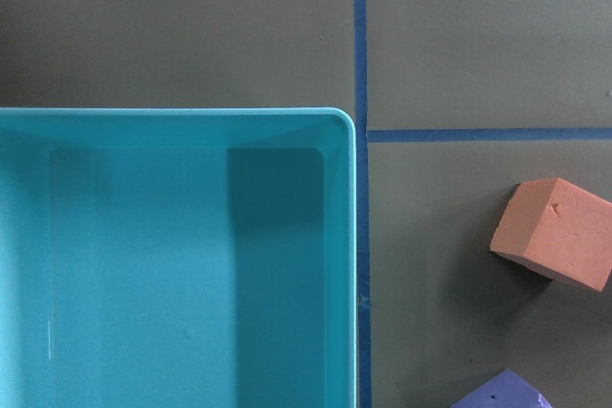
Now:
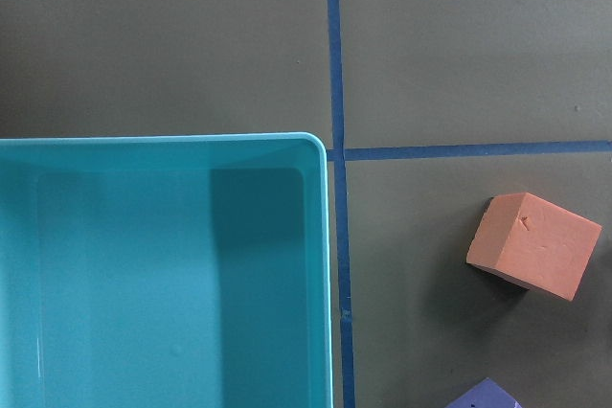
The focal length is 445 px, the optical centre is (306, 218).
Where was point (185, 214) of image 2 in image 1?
[201, 193]
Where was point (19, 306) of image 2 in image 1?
[29, 285]
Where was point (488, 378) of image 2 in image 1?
[509, 369]
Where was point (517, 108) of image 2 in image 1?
[547, 92]
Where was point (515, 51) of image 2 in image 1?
[547, 32]
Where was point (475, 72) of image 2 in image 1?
[505, 53]
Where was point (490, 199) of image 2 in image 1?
[517, 185]
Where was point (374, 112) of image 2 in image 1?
[399, 92]
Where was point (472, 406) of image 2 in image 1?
[492, 397]
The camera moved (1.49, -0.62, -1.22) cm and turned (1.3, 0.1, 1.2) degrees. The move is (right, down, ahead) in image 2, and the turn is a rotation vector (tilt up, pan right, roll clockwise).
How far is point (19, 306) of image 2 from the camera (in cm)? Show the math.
Same point in image 1: (29, 285)
Lens distortion: small
Without the rotation = (29, 285) rotated by (-1.3, -0.1, -1.2) degrees = (28, 301)
Disparity in x = 28 - 19 = 9 px, too small to triangulate
Depth ≈ 34.8 cm
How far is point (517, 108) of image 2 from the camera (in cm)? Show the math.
Same point in image 1: (547, 92)
Lens distortion: small
Without the rotation = (547, 92) rotated by (-1.3, -0.1, -1.2) degrees = (542, 98)
Disparity in x = 542 - 517 = 25 px
Pixels from centre = 542 - 306 = 236 px
Depth = (focal length * move right - pixels from centre * move ahead) / disparity = (445 * 1.49 - 236 * (-1.22)) / 25 = (663.05 - (-287.92)) / 25 = 950.97 / 25 = 38.0 cm
